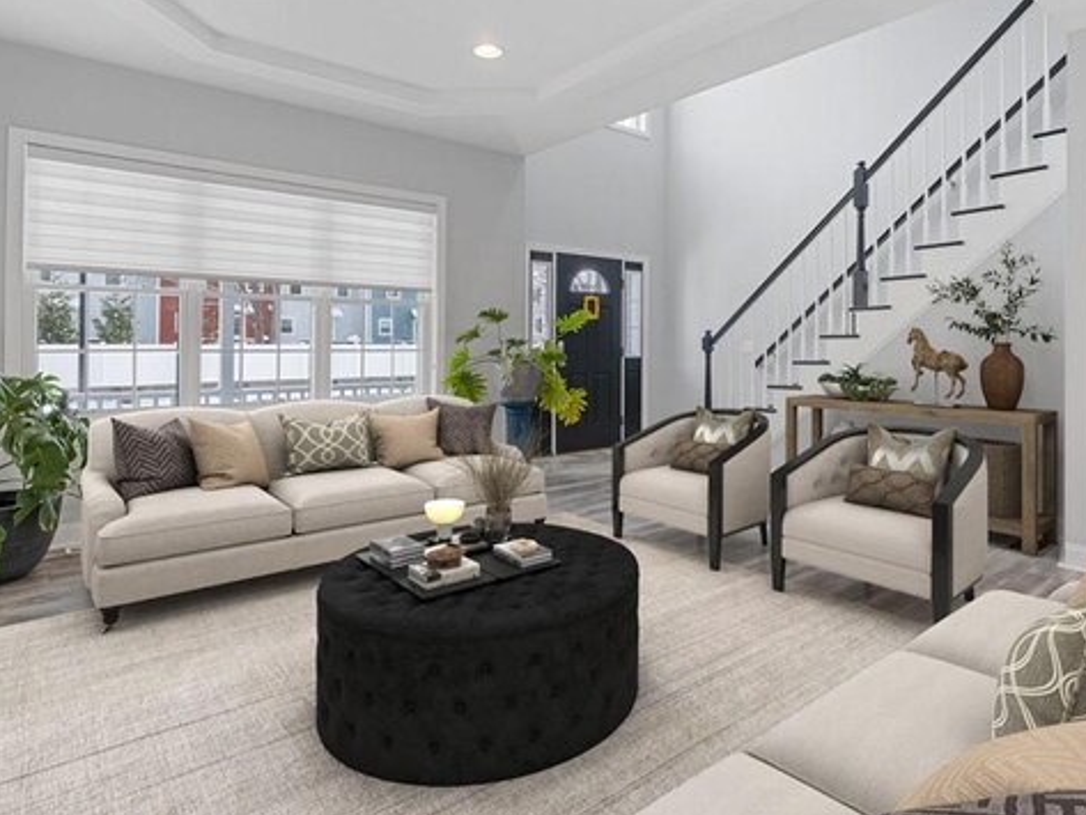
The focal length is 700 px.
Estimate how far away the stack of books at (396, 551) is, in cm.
252.1
